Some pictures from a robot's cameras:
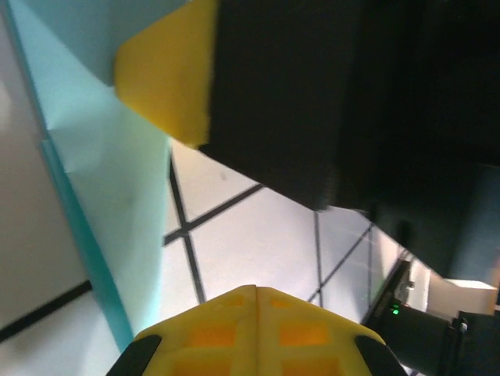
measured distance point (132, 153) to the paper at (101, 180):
13 millimetres.
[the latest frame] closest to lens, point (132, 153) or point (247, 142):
Point (247, 142).
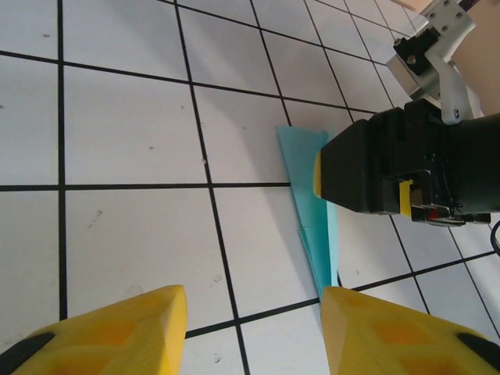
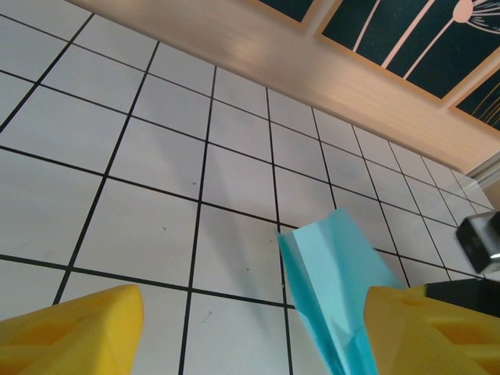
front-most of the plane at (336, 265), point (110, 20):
The plane at (336, 265).
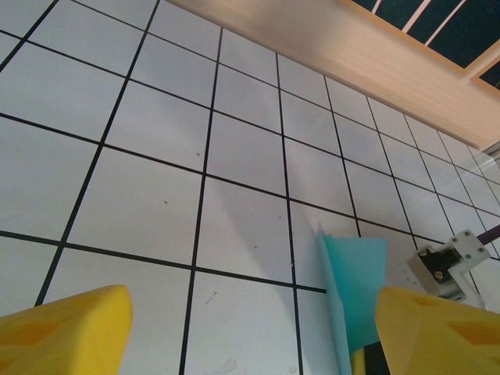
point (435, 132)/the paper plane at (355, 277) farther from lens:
Point (435, 132).
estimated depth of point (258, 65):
475 millimetres.
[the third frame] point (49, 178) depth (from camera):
280 millimetres.
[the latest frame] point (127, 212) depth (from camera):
257 millimetres.
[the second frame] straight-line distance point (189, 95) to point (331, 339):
233 millimetres.
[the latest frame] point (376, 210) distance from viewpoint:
414 millimetres.
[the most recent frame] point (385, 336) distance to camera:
89 millimetres.
